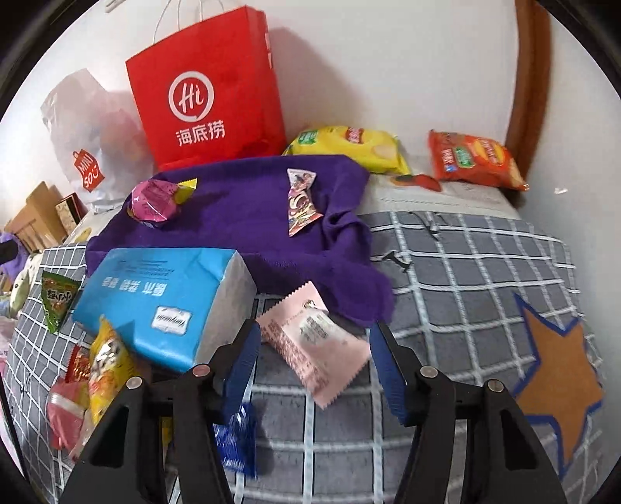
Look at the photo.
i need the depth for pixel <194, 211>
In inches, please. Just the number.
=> 11.4
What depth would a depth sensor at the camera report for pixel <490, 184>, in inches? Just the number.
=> 12.4
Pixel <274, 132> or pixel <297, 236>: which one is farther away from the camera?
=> pixel <274, 132>
